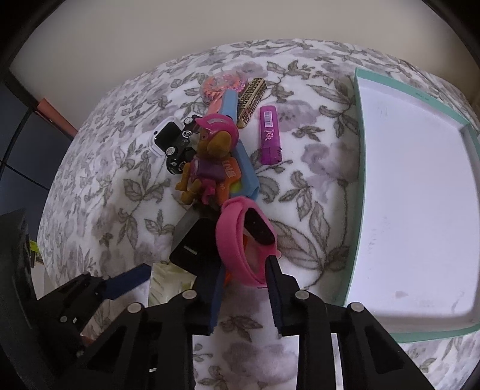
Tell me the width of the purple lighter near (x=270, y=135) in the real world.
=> 0.8 inches
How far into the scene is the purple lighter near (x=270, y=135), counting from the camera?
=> 6.9 inches
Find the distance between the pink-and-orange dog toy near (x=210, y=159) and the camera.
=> 5.8 inches
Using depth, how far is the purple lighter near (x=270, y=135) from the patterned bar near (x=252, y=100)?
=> 2.4 inches
